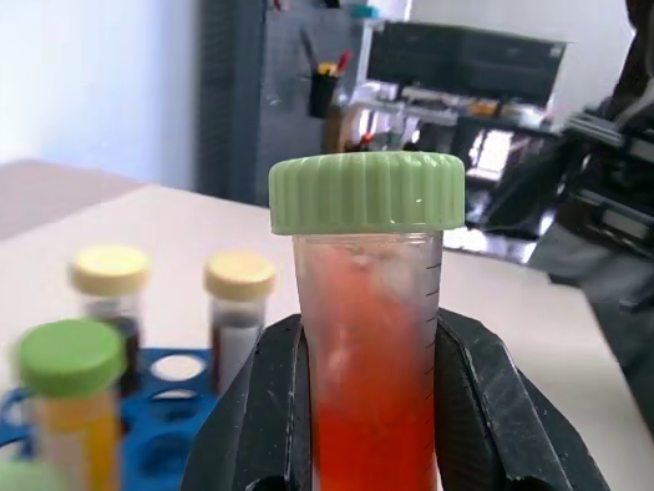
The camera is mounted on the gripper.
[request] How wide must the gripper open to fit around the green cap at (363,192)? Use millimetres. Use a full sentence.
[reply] For the green cap at (363,192), the width is 12 mm.
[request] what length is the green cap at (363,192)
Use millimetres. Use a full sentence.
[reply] The longest visible dimension of the green cap at (363,192) is 32 mm.
